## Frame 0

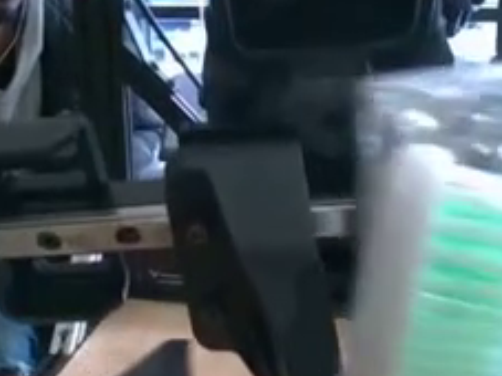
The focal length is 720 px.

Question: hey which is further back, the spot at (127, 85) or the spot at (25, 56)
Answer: spot at (25, 56)

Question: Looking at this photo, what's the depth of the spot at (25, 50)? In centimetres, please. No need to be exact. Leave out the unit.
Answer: 122

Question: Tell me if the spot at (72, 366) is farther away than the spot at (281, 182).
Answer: Yes

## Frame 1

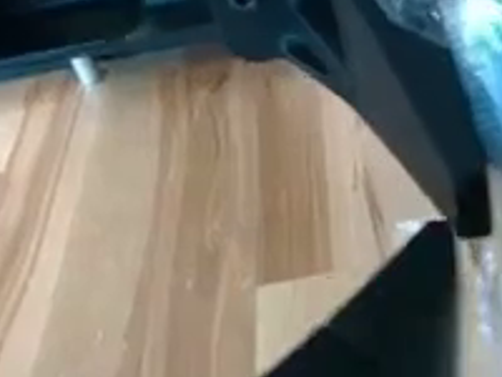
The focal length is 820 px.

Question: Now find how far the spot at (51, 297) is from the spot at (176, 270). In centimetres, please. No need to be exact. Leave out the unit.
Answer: 5

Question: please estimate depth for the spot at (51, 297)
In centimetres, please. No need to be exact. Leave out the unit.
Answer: 38

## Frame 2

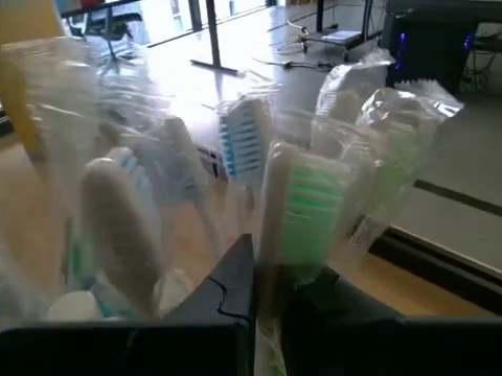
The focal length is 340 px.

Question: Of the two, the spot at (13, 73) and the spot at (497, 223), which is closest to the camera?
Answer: spot at (13, 73)

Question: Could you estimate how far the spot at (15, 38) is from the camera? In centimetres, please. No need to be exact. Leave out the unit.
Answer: 36

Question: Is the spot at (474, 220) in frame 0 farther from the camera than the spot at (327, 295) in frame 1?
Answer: No

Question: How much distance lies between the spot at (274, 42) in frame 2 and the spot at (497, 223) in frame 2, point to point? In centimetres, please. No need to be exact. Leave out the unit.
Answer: 286

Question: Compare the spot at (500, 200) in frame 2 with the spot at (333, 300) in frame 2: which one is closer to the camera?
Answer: spot at (333, 300) in frame 2

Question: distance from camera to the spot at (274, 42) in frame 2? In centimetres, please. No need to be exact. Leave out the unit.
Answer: 361

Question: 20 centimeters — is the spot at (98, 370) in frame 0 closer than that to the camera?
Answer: No

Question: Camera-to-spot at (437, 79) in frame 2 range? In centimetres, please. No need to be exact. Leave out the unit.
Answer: 238

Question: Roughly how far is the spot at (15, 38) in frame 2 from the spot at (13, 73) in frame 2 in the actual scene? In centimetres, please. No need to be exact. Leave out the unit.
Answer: 4

